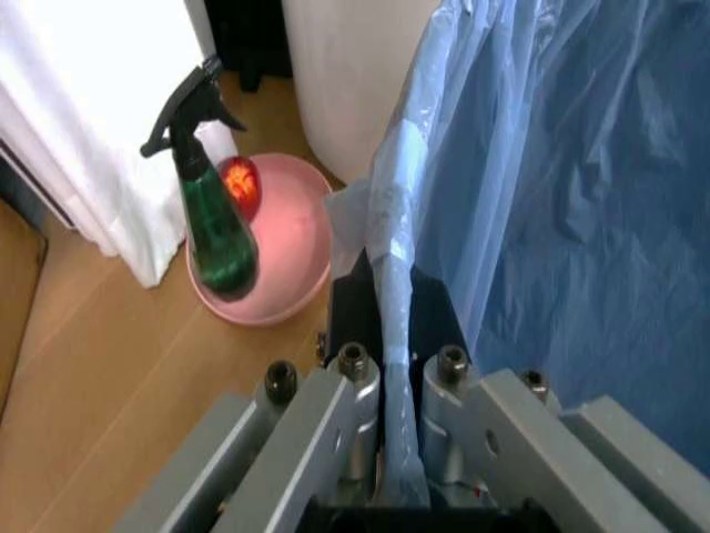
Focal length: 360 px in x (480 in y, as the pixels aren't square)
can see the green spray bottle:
yes
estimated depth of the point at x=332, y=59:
0.420 m
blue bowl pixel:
not found
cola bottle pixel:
cola bottle not found
